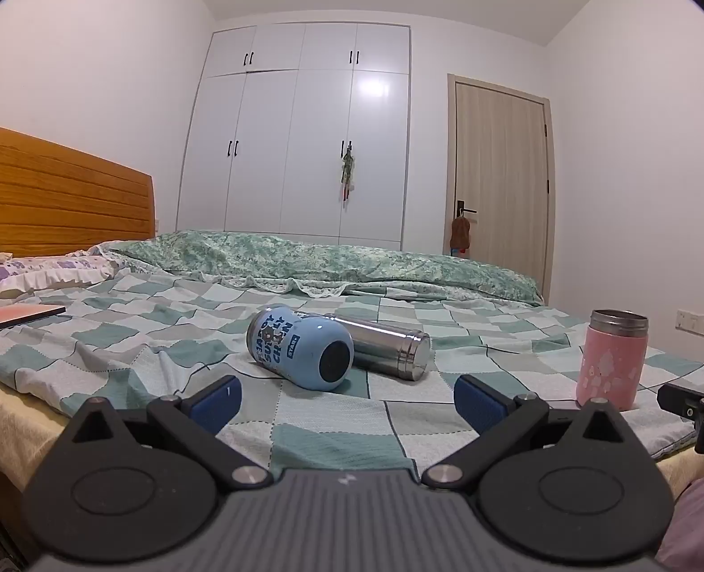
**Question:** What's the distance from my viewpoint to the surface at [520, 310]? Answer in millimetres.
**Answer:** 1005

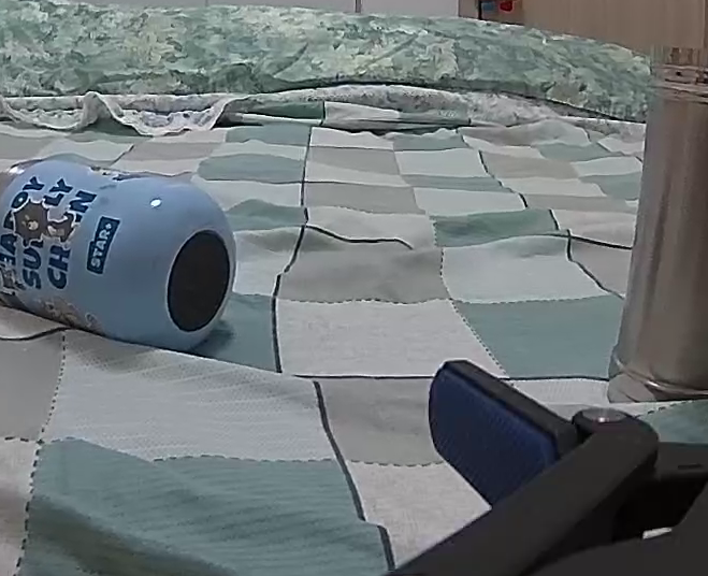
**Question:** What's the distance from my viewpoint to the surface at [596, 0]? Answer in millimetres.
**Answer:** 2316

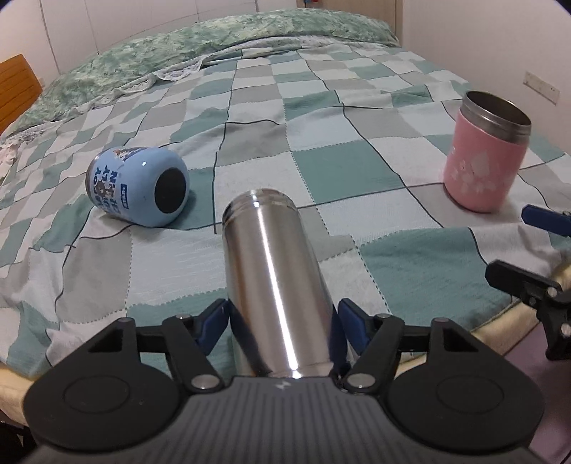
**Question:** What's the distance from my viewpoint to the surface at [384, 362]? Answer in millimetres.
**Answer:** 68

